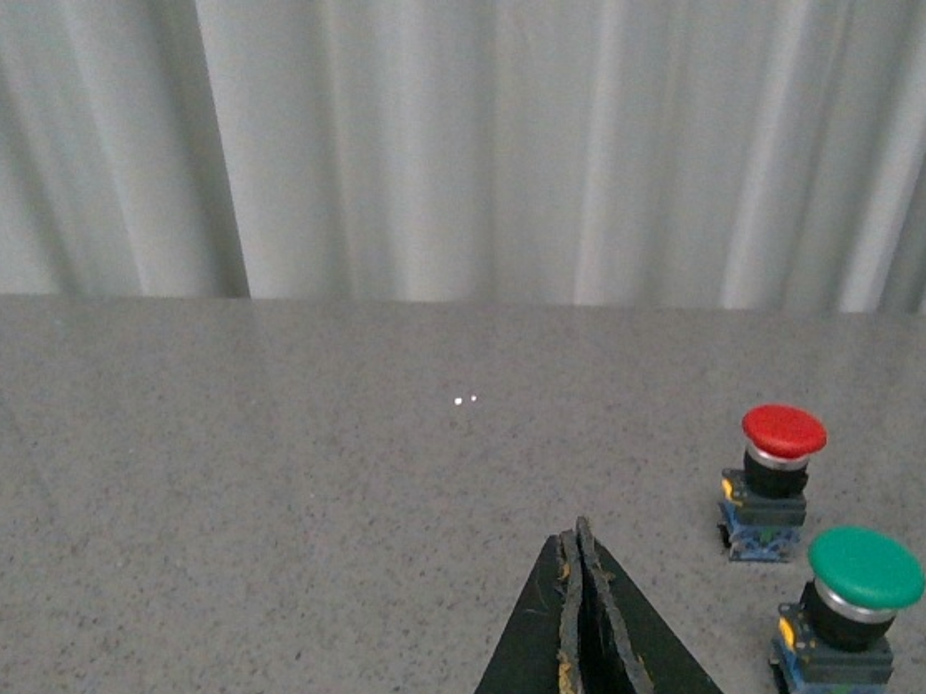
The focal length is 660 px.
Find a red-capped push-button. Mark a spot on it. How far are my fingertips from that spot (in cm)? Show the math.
Where the fingertips would meet: at (568, 528), depth ≈ 10.2 cm
Red-capped push-button: at (787, 432), depth ≈ 30.8 cm
Forward = object depth - fingertip depth = 30.8 - 10.2 = 20.6 cm
Right of the fingertips ≈ 12.3 cm
Down from the fingertips ≈ -0.7 cm
Distance = √(forward² + right² + down²) = √(20.6² + 12.3² + (-0.7)²) = 24.0 cm
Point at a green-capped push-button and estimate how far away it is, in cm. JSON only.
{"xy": [863, 565], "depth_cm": 23.4}
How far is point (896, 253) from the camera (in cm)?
61.5
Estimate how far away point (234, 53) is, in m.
0.53
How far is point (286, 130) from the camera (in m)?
0.57
